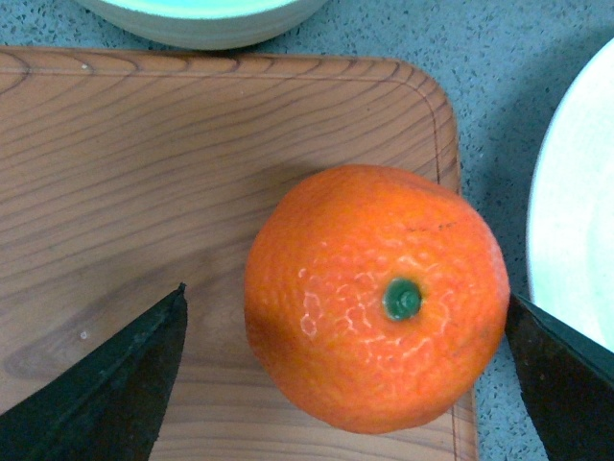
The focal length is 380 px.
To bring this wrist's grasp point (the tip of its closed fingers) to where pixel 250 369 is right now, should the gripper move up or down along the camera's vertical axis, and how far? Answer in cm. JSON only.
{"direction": "down", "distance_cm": 3.2}

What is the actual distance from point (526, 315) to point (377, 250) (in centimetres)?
4.3

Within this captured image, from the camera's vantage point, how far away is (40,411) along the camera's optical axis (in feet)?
0.20

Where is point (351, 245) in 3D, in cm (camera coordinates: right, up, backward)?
(1.0, -0.2, -8.2)

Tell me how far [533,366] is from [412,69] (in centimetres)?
13.0

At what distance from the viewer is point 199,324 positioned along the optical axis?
0.14 meters

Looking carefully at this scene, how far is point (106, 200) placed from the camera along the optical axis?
0.14 metres

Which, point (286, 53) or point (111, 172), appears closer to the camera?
point (111, 172)

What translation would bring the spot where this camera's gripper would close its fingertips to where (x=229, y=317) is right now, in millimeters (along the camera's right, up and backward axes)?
(-39, -12, -43)

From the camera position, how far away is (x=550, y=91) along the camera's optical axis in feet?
0.60

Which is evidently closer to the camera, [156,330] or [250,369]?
[156,330]

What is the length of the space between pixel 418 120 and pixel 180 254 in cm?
11.3

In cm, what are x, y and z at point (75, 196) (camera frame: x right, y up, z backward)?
(-8.6, 1.5, -14.1)

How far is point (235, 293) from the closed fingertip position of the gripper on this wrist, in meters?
0.06

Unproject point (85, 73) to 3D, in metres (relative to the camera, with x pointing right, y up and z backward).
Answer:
(-0.085, 0.063, -0.146)

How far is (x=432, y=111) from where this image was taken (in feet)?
0.54

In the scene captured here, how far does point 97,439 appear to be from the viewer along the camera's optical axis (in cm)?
6.5

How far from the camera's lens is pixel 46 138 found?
0.14 m

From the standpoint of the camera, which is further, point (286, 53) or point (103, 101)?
point (286, 53)

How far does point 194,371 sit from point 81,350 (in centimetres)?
4.1

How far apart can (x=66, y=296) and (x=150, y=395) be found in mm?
79

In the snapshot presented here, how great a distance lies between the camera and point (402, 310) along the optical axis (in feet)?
0.26

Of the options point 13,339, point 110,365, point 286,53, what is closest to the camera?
point 110,365

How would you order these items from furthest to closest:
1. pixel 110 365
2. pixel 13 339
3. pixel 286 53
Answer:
pixel 286 53 > pixel 13 339 > pixel 110 365

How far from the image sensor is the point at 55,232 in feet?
0.46

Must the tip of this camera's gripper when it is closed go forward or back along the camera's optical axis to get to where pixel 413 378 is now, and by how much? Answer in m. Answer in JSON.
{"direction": "back", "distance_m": 0.021}
